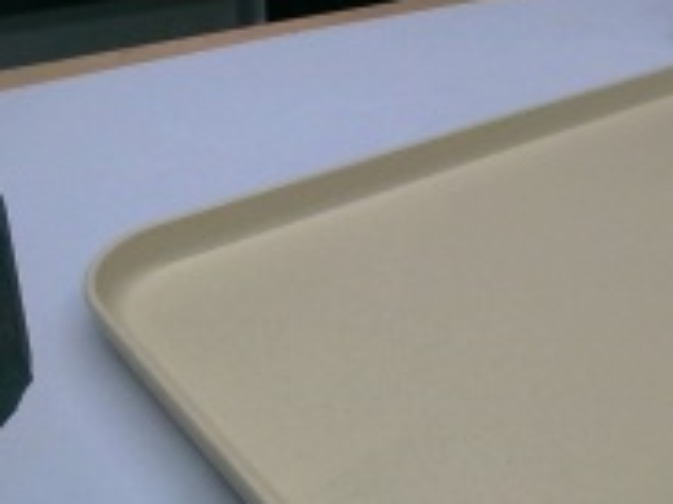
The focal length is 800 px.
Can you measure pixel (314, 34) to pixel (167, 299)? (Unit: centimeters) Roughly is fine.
30 centimeters
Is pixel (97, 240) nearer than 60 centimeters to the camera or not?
Yes
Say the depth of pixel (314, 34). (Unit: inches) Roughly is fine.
19 inches
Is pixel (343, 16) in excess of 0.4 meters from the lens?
Yes
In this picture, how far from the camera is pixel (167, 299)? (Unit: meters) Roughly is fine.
0.24 meters
